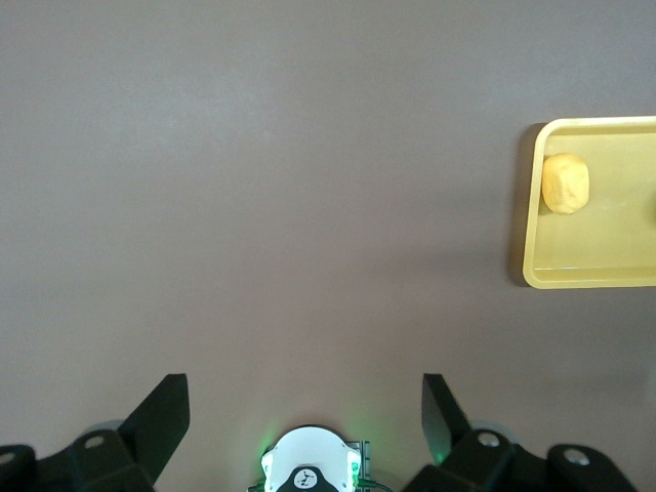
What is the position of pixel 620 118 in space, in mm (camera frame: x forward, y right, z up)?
(565, 416, 190)

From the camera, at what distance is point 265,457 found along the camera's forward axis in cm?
70.8

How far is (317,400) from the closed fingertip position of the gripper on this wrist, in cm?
56.9

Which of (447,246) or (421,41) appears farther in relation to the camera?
(447,246)

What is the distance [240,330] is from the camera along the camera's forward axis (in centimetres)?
66.7

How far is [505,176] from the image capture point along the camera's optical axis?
601 mm

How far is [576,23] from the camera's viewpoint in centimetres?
54.9

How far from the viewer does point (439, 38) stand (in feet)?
1.827

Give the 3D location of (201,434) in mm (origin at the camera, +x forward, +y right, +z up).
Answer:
(717, -236, -334)

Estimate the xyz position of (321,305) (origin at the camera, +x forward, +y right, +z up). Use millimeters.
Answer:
(655, -16, -91)

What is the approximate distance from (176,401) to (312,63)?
1.756ft

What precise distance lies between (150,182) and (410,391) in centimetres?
54.9

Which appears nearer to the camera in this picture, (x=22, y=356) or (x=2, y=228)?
(x=2, y=228)

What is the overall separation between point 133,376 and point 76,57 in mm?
515

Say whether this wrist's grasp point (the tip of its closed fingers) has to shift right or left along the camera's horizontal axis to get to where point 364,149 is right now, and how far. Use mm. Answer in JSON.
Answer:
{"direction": "right", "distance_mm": 60}

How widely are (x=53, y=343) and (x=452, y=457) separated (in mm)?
780

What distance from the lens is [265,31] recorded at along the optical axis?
1.826 feet

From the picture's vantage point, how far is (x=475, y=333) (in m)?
0.662

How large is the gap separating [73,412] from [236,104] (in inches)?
24.34

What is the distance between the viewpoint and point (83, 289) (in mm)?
654

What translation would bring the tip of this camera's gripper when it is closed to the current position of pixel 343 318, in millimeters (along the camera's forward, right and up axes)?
(495, 31, -50)

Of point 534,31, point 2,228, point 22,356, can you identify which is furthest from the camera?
point 22,356

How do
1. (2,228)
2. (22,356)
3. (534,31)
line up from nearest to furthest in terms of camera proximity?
(534,31) < (2,228) < (22,356)

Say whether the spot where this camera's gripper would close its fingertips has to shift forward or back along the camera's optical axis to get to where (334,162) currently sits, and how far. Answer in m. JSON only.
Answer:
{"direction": "forward", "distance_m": 0.436}

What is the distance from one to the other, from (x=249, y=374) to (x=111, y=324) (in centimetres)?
24.9

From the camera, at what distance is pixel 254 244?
0.632 meters
